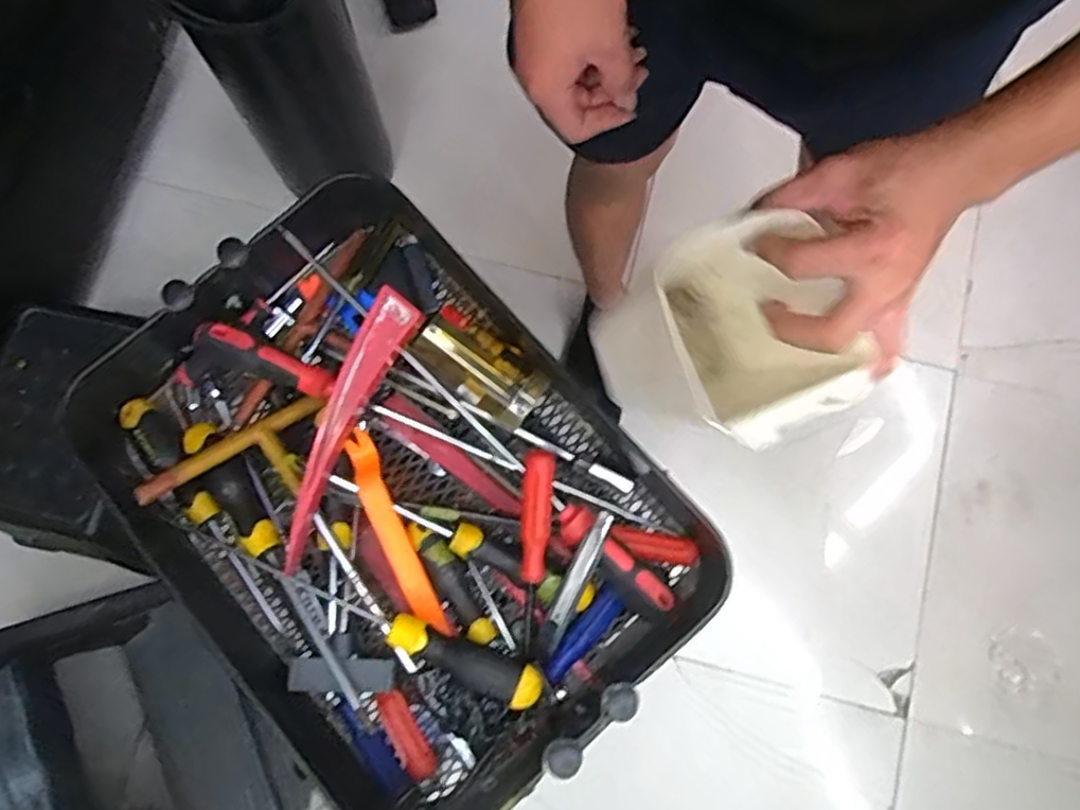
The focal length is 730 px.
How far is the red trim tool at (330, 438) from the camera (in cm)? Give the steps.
Opposite edges: (416, 305), (284, 570)
Physical size across the line of sight ≈ 21.1 cm
Apparent size = √((416 − 284)² + (570 − 305)²) = 296 px
Distance = focal length × physical size ÷ apparent size = 730 × 21.1 ÷ 296 = 52.0 cm
